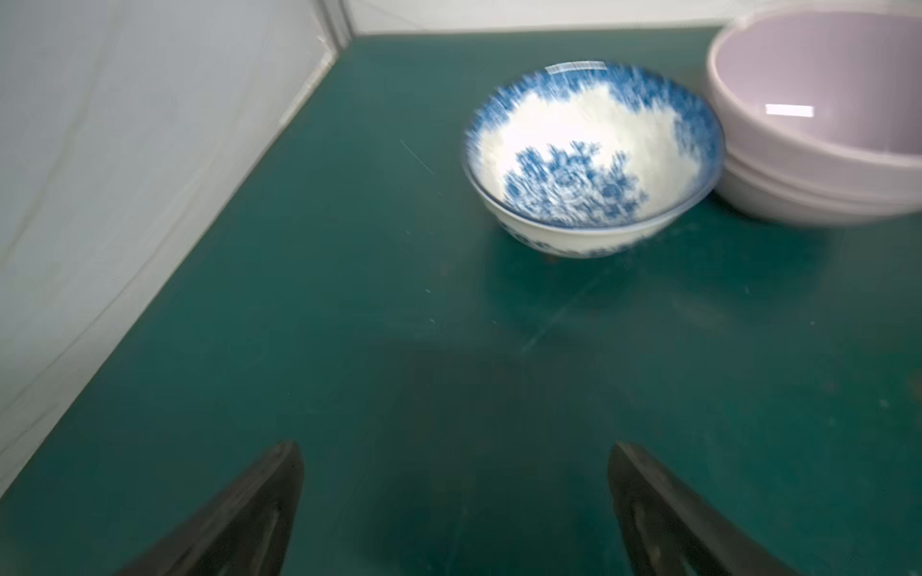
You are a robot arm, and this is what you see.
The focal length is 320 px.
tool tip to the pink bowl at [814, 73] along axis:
0.142 metres
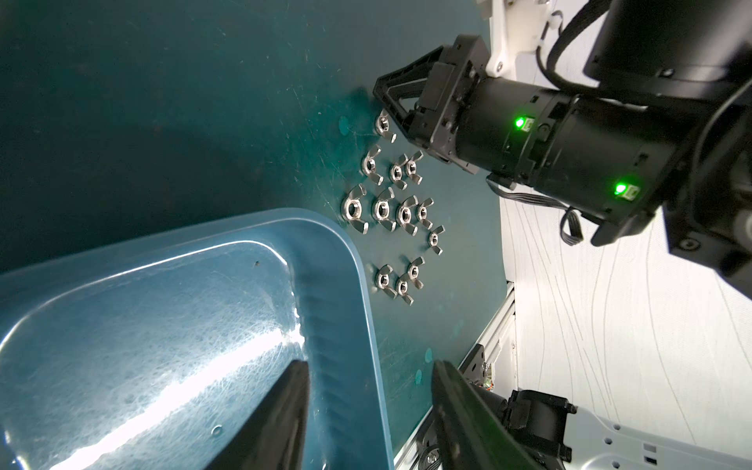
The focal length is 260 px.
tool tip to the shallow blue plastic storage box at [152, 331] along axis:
0.036 metres
